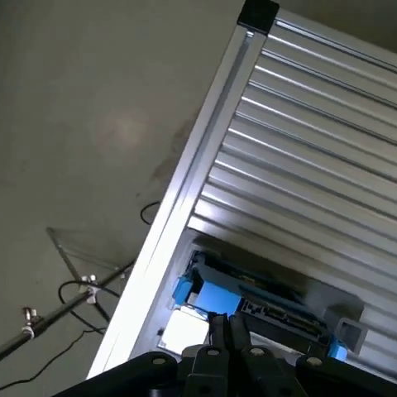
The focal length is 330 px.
**Question:** How far would I have to move to get from the floor at pixel (36, 124) to the blue-framed disk at pixel (268, 308) in a straight line? Tell me briefly.
**Answer:** About 4.2 ft.

**Question:** Can you see whether the floor at pixel (36, 124) or the blue-framed disk at pixel (268, 308) is farther from the camera? Tell me briefly.
**Answer:** The floor is more distant.

**Question:** How distant is the surface at (292, 340) from the surface at (58, 62)? Tell me briefly.
**Answer:** roughly 4.5 ft

